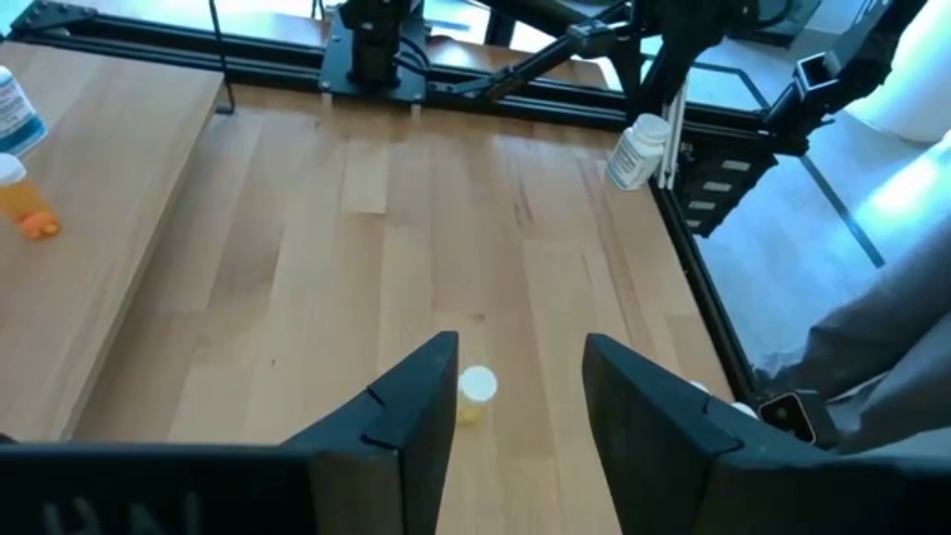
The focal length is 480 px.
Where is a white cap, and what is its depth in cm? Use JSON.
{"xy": [477, 379], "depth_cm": 34.5}
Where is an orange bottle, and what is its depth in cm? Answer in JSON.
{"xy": [24, 207], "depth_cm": 33.0}
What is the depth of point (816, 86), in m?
0.642
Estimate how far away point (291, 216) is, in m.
0.470
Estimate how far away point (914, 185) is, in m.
2.280
